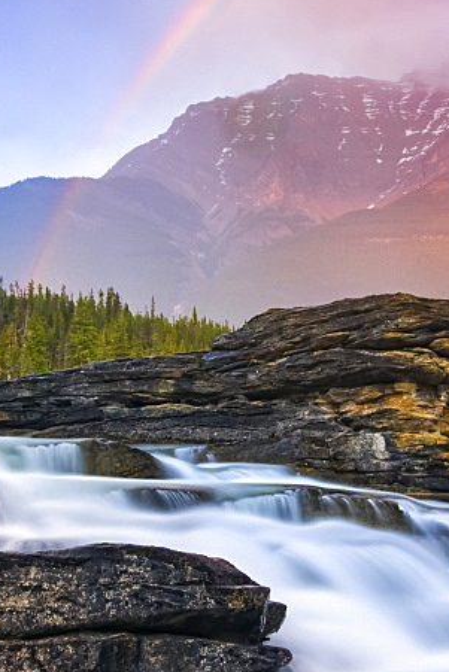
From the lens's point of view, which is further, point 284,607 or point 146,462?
point 146,462

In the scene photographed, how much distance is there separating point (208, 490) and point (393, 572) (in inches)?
167

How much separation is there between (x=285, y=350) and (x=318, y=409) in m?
2.32

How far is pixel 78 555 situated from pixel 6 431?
18.9 m

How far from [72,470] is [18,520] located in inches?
243

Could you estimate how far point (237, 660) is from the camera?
9.24 metres

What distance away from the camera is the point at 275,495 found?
17.2m

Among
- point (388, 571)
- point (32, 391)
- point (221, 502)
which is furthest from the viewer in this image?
point (32, 391)

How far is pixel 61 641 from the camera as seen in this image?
29.0ft

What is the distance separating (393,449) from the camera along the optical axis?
22620 millimetres

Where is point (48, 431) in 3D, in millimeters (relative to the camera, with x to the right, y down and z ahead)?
(-5110, 2841, 27058)

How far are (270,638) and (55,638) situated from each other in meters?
3.42

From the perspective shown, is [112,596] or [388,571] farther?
[388,571]

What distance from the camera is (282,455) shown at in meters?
23.7

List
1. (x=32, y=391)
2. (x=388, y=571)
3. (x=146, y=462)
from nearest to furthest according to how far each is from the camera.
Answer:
(x=388, y=571), (x=146, y=462), (x=32, y=391)

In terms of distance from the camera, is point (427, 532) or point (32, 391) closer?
point (427, 532)

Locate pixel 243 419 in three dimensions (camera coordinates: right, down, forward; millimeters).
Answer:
(558, 2345, 25084)

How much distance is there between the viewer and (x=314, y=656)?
11.4 meters

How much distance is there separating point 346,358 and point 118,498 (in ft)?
30.3

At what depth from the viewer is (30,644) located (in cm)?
879

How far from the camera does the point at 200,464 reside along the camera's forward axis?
2358 centimetres

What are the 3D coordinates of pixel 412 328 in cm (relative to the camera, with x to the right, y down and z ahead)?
(511, -16, 2436)

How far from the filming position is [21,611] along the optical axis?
29.1 ft
